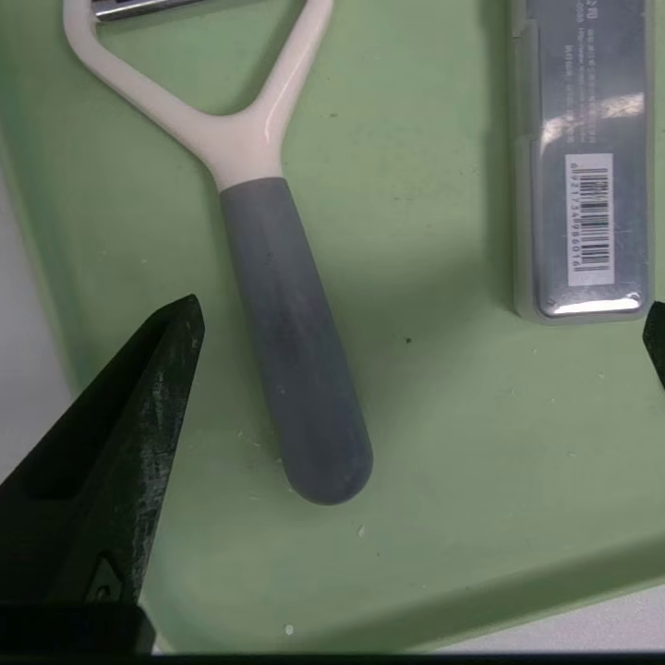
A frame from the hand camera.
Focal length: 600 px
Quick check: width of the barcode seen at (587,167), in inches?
0.5 in
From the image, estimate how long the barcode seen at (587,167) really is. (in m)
0.034 m, roughly.
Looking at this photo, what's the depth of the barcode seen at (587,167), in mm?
154 mm from the camera.
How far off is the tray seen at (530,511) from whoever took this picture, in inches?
Maybe 7.1 in.
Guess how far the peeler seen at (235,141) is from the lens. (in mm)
I'd estimate 148 mm.
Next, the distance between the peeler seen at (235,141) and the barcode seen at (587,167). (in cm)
roughly 9.1 cm
